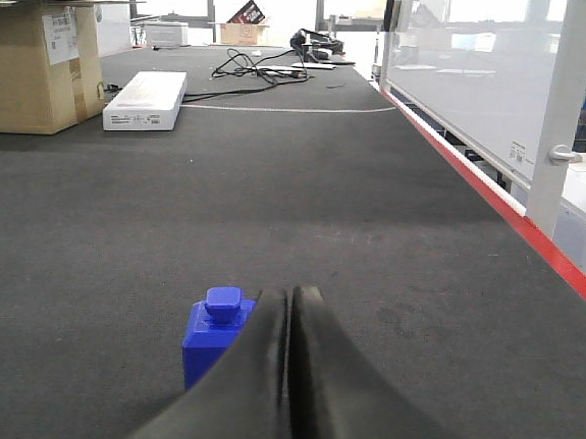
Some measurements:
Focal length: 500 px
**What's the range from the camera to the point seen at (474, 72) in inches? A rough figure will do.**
Maybe 36 in.

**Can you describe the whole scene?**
A blue block-like object with a small raised part on top sits near the front of a wide, dark, flat surface. Toward the back there are a white box-like item, a cardboard-coloured box and some black cables. A clear panel with a pale frame stands along the right side.

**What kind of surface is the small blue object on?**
A flat, dark grey surface

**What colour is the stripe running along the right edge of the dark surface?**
Red

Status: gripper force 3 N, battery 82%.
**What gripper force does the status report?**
3 N

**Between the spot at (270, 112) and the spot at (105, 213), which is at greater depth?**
The spot at (270, 112) sits farther back.

